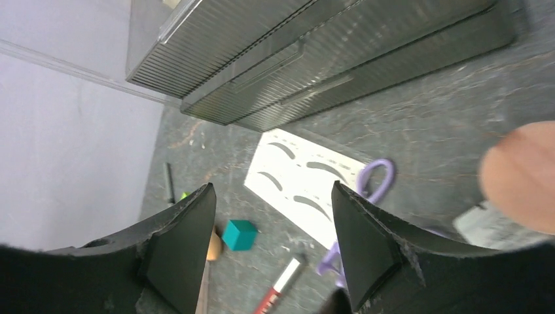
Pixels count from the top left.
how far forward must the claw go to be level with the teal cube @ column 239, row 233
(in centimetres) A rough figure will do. 5 centimeters
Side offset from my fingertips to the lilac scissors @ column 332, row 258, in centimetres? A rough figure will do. right: 5 centimeters
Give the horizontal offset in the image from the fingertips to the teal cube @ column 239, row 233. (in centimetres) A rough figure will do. left: 4 centimeters
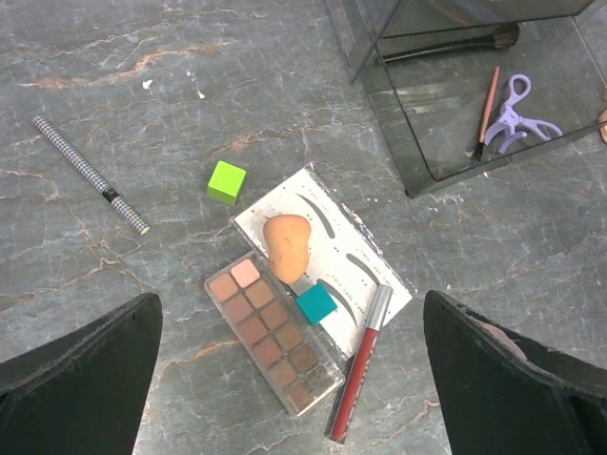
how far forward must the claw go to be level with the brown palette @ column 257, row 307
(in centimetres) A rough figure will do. 11 centimeters
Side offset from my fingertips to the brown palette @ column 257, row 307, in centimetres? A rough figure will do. left: 3 centimeters
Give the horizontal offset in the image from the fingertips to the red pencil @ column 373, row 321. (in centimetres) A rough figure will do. right: 7 centimeters
